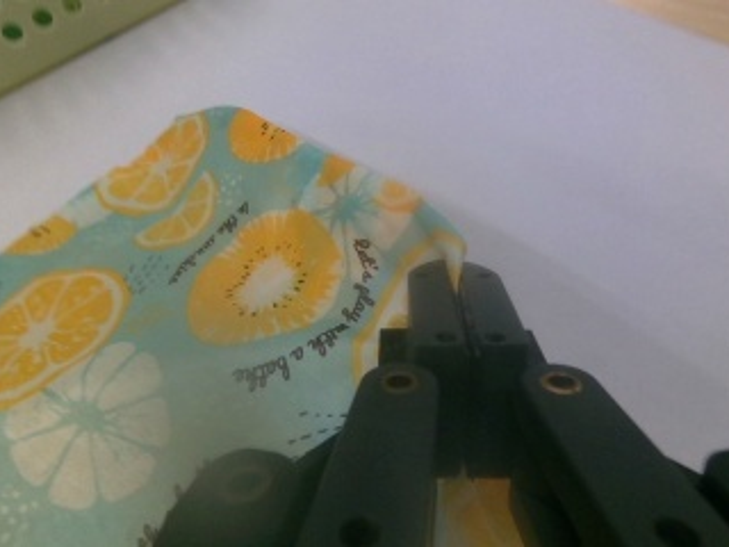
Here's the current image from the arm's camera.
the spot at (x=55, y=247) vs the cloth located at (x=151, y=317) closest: cloth located at (x=151, y=317)
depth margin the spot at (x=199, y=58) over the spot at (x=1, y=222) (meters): 0.041
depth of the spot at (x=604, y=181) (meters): 0.159
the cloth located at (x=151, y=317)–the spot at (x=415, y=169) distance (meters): 0.099
